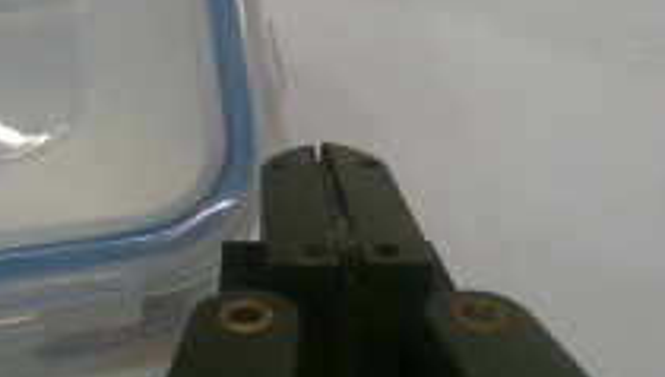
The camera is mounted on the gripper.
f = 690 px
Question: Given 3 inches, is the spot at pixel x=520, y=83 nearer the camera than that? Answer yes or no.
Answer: no

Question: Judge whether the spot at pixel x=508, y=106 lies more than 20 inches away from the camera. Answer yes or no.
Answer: no

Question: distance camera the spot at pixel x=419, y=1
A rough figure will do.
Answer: about 8 inches

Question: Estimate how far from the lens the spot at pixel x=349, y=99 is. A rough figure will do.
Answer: about 8 inches

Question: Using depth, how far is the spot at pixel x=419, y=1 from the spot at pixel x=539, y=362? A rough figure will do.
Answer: about 6 inches

